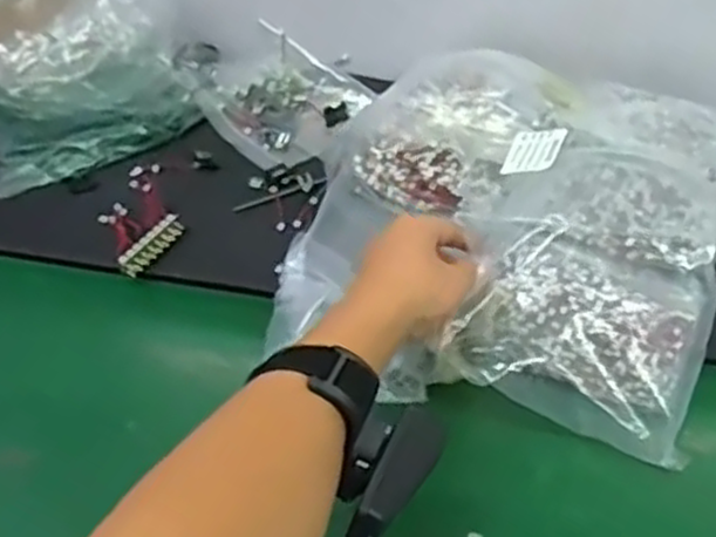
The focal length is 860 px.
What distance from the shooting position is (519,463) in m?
0.51

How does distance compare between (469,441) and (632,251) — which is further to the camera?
(632,251)

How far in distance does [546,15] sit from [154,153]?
425 mm

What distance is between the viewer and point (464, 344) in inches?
21.06

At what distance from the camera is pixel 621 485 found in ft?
1.62

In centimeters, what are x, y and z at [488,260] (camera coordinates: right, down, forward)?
(8.5, -0.5, 56.0)

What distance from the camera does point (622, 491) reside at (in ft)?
1.61

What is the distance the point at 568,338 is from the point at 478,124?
0.22 metres

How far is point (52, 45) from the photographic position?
2.506ft

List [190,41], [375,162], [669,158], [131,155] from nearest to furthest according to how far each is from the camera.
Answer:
[669,158] → [375,162] → [131,155] → [190,41]

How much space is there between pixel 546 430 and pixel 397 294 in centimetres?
13.5

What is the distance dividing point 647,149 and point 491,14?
335 millimetres

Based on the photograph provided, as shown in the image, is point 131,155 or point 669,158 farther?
point 131,155

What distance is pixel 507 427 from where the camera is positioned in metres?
0.53

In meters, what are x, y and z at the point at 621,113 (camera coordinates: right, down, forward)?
(0.201, -0.119, 0.641)

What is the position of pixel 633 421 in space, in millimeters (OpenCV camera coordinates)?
(163, 91, 493)

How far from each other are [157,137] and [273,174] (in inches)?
4.52

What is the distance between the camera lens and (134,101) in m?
0.79

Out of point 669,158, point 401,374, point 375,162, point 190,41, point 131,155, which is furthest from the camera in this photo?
point 190,41

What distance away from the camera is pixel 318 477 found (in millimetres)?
382

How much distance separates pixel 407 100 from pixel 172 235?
0.21 m

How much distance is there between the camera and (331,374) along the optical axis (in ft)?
1.35

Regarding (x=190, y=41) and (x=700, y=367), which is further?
(x=190, y=41)
